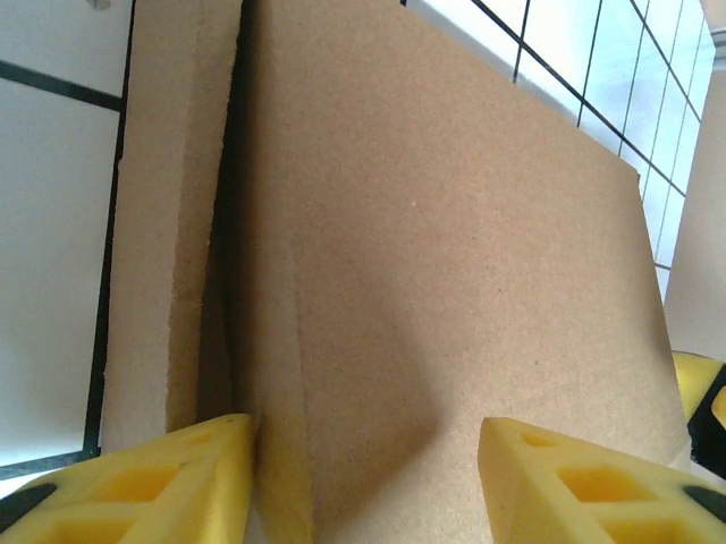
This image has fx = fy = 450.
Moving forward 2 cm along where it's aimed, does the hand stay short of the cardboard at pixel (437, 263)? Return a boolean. true
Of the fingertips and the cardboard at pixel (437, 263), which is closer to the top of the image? The cardboard at pixel (437, 263) is nearer the top of the image than the fingertips.
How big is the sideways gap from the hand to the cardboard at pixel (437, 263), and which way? From here, 1.7 cm to the right.
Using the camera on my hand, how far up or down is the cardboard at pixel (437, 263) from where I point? 2.5 cm up.
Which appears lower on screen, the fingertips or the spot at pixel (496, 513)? In the shot, the spot at pixel (496, 513) appears lower than the fingertips.
